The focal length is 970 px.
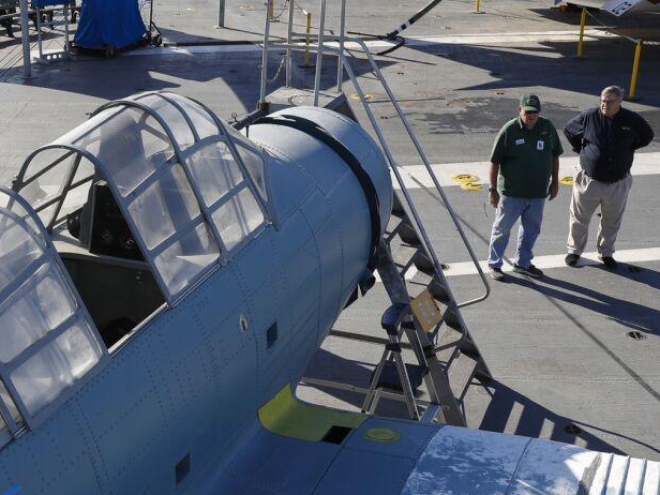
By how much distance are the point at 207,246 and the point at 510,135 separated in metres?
5.77

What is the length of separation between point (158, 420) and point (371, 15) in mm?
23769

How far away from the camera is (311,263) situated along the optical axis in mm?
7441

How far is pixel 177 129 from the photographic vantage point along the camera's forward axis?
662 centimetres

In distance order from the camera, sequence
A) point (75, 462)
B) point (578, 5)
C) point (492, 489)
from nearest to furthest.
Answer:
1. point (75, 462)
2. point (492, 489)
3. point (578, 5)

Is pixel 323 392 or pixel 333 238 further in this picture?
pixel 323 392

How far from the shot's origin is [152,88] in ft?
66.1

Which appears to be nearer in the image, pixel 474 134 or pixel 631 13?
pixel 474 134

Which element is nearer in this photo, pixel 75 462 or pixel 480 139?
pixel 75 462

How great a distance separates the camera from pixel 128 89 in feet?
64.9

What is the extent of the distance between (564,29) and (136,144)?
22522mm

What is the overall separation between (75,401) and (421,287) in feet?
21.8

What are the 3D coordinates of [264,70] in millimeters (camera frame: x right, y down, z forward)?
(-704, -1830, 10211)

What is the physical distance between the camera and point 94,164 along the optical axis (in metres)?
5.93

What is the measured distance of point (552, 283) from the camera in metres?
12.2

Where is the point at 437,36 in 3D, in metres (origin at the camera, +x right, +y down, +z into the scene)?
(2.66, -5.35, 25.89)

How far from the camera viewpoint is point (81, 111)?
716 inches

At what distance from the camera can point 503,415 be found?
930 cm

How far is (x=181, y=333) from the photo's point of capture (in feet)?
19.1

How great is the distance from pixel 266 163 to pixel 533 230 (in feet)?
17.7

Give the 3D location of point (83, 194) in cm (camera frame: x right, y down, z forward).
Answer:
(-188, -41, 725)

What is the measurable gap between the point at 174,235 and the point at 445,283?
358cm

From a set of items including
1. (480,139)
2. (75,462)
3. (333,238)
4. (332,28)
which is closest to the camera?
(75,462)
